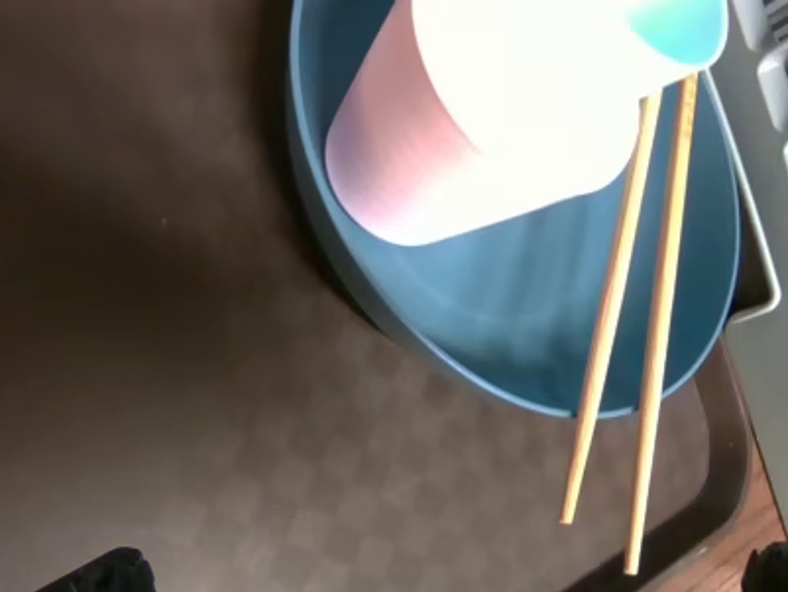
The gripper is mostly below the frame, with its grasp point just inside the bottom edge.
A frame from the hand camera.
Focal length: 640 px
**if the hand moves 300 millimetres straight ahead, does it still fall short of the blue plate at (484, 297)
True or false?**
false

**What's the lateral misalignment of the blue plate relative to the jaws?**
right: 15 millimetres

